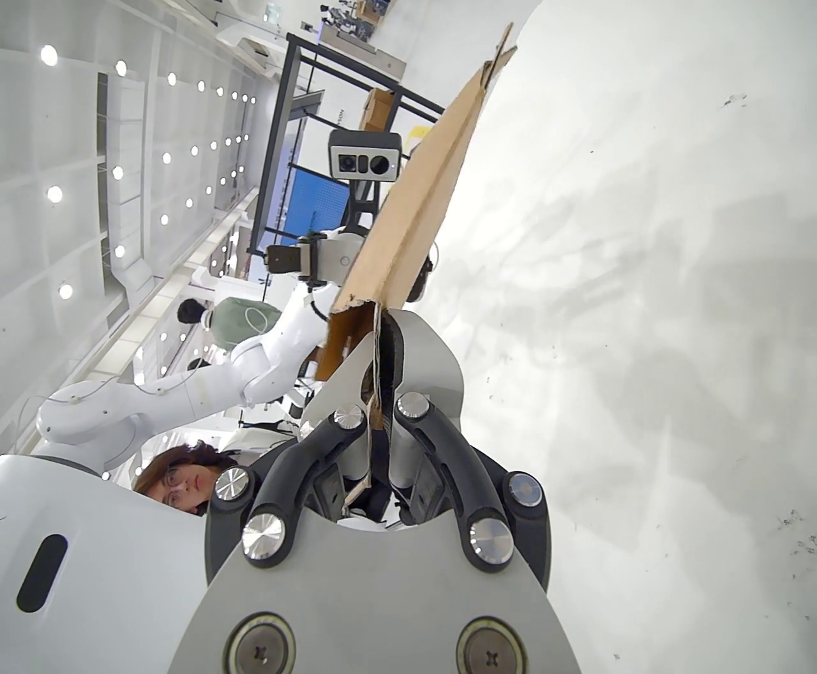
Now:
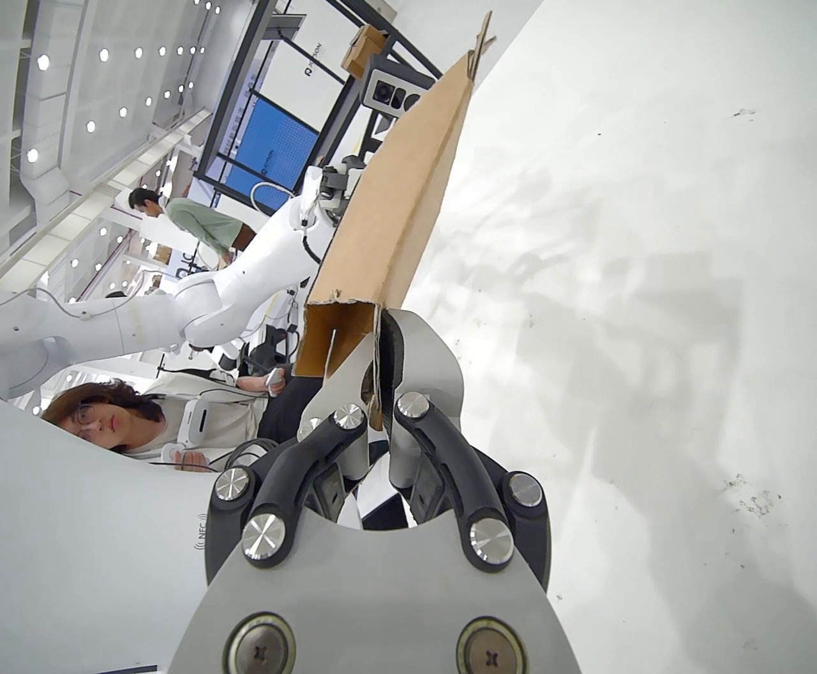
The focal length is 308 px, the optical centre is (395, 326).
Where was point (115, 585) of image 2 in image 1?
hidden
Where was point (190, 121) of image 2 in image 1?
[245, 200]
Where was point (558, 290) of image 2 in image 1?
[582, 318]
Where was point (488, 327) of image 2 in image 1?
[519, 364]
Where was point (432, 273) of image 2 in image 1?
[460, 312]
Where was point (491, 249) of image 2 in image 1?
[511, 282]
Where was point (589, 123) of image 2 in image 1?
[587, 140]
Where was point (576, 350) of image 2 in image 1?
[611, 383]
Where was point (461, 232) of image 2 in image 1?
[481, 268]
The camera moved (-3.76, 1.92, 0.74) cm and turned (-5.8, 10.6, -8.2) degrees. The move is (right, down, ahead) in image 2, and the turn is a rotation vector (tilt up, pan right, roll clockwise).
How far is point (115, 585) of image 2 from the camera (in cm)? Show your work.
Match in image 1: hidden, so can't triangulate
Depth ≈ 25.6 cm
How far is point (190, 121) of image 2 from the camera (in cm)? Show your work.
Match in image 1: (245, 200)
Lens distortion: too large to triangulate
Depth ≈ 479.3 cm
